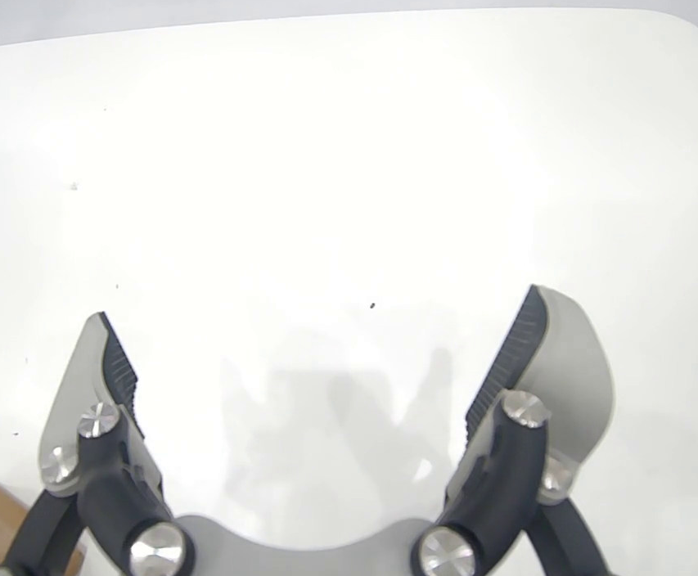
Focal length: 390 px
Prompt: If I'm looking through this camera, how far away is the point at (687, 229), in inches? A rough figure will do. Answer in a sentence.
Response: Looking through the camera, the point at (687, 229) is about 9 in away.

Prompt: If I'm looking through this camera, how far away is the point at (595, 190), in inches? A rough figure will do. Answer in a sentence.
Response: Looking through the camera, the point at (595, 190) is about 10 in away.

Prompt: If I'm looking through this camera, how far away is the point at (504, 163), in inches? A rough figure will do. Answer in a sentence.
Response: Looking through the camera, the point at (504, 163) is about 10 in away.

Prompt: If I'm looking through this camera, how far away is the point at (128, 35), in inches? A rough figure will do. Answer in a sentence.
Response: Looking through the camera, the point at (128, 35) is about 14 in away.

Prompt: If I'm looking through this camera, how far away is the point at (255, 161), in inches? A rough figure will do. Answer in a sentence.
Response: Looking through the camera, the point at (255, 161) is about 11 in away.

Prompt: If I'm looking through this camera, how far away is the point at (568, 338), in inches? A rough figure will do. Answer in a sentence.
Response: Looking through the camera, the point at (568, 338) is about 3 in away.

